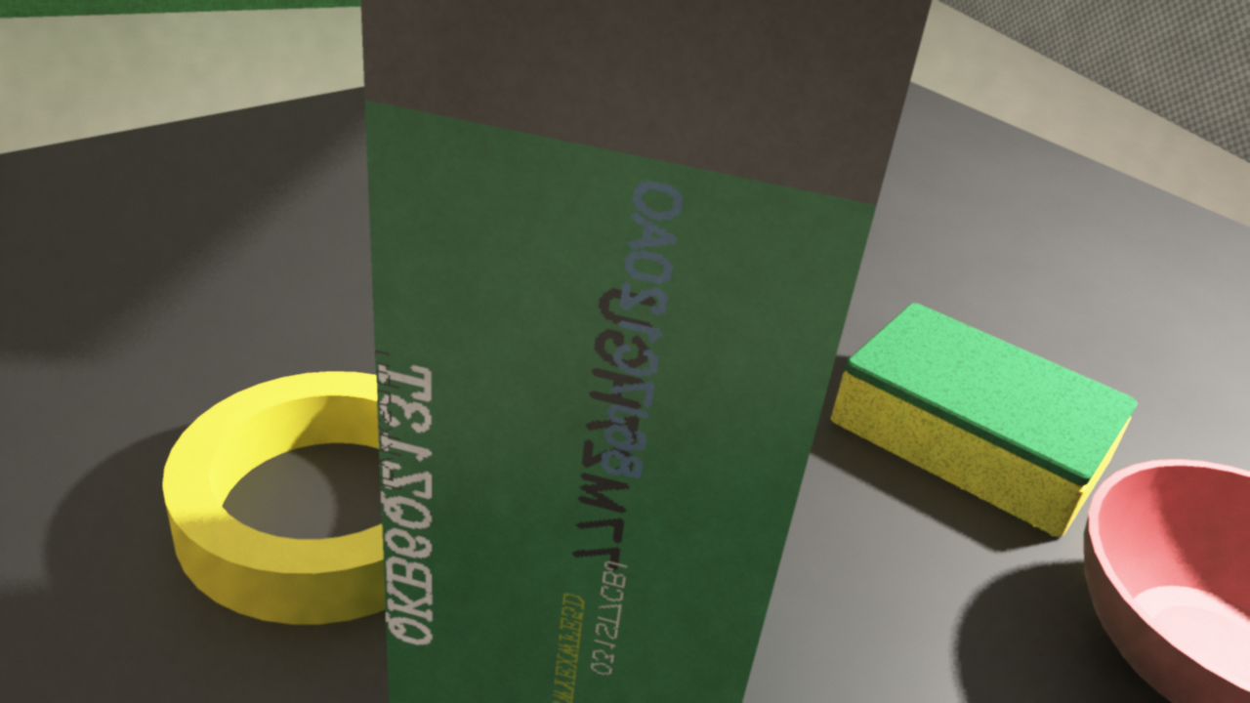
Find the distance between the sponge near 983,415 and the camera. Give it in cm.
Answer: 41.8 cm
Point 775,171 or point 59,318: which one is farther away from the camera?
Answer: Point 59,318
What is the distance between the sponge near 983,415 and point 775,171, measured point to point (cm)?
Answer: 34.2 cm
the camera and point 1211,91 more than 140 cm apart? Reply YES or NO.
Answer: YES
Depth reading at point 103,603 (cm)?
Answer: 34.2 cm
